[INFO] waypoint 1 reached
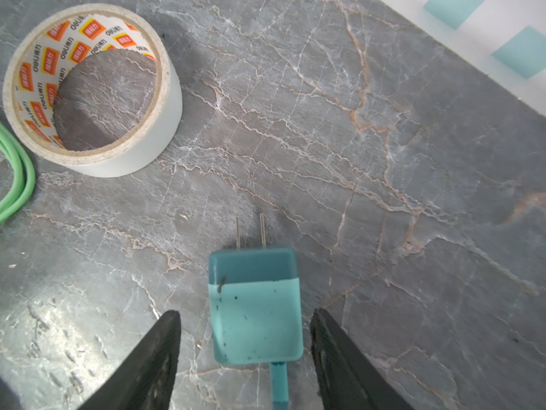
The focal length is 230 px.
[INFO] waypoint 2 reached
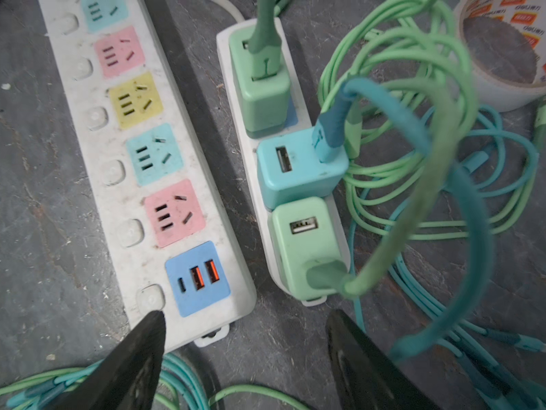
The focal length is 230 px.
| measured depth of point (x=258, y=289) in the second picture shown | 17 centimetres |
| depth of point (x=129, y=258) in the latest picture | 14 centimetres |
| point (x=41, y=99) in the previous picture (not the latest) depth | 12 centimetres |
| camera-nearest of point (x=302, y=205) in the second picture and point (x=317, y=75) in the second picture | Point (x=302, y=205) in the second picture |
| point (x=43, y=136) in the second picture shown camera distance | 18 centimetres |
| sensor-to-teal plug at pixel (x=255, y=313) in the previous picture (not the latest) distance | 10 centimetres |
